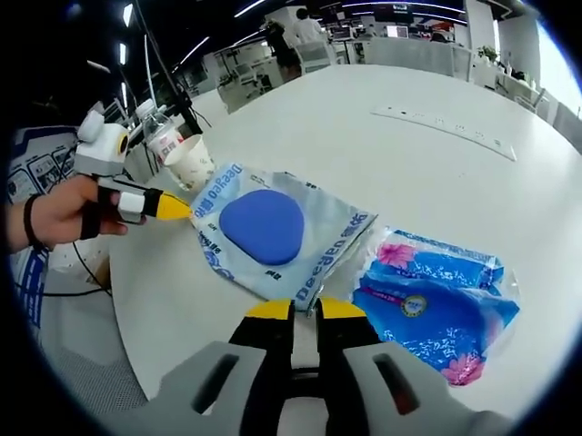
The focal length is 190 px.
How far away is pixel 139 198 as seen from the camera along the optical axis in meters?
0.155

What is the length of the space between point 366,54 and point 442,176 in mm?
5645

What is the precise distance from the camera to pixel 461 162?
0.591ft

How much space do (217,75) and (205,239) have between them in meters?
5.512

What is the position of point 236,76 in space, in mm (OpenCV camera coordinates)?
(-1495, -3252, 3564)

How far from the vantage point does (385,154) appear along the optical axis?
0.727 feet

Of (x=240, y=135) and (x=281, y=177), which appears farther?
(x=240, y=135)

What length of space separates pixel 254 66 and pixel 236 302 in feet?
15.302

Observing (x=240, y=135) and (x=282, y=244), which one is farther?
(x=240, y=135)

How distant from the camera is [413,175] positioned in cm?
18.9

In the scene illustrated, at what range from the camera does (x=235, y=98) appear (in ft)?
12.235

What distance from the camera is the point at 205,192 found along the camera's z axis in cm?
22.8

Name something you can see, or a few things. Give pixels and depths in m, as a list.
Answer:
- wipes pack [273,232]: 0.176 m

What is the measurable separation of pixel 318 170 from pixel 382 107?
22.6cm

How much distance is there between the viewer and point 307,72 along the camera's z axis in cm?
229.8

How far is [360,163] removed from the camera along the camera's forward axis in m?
0.223

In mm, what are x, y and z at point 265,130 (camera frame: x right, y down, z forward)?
(-70, -168, 361)

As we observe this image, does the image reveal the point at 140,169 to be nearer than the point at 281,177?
No
